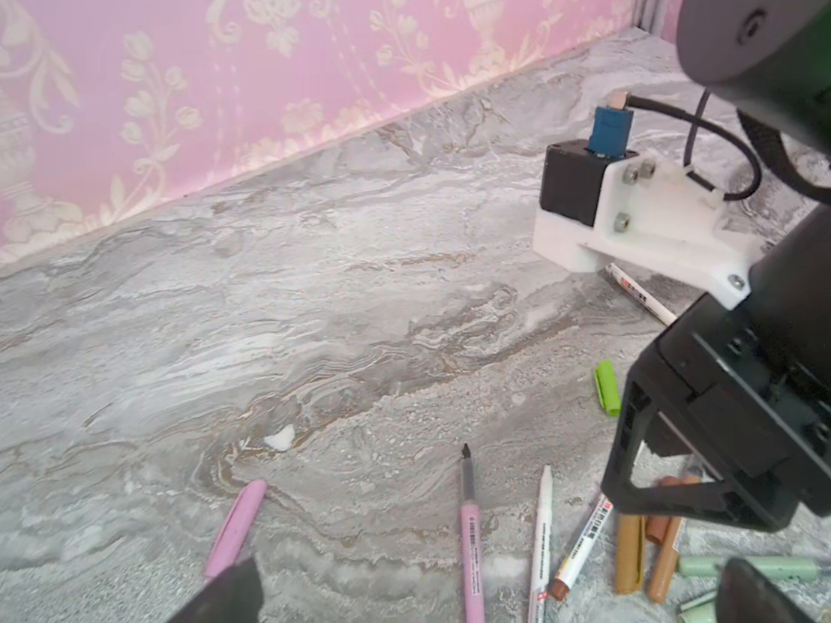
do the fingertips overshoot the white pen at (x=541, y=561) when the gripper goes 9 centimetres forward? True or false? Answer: False.
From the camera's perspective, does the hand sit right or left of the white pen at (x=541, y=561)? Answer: Left.
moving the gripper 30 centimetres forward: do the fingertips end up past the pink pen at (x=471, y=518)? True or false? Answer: True.
